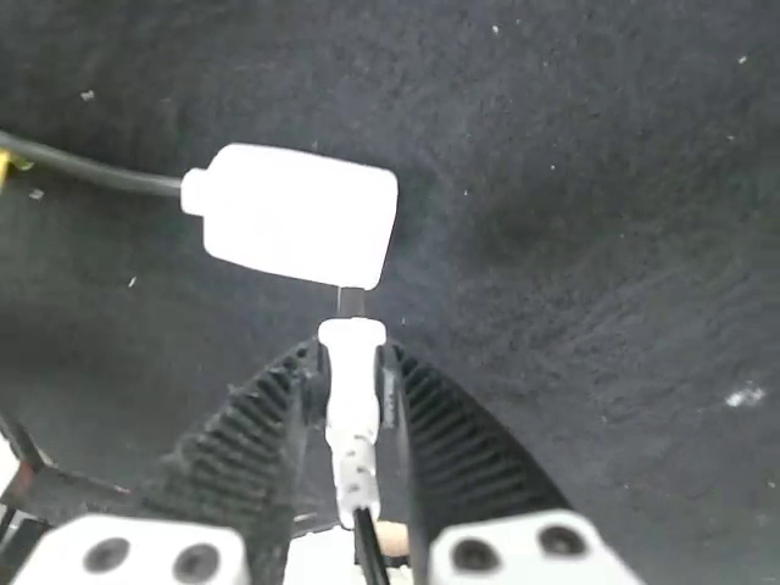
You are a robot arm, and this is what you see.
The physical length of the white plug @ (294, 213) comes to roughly 5.7 cm.
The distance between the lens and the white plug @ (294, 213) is 14.4 cm.
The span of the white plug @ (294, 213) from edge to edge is 3.4 cm.
